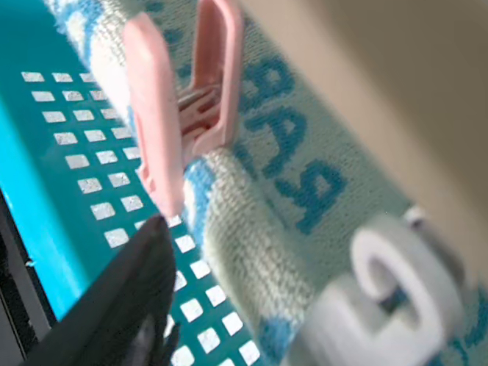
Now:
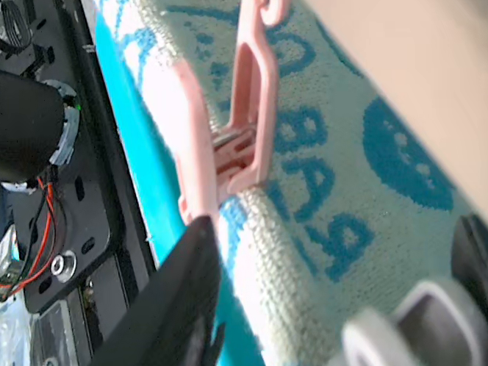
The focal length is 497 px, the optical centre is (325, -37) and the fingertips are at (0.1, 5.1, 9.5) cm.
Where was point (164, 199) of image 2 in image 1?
[47, 217]
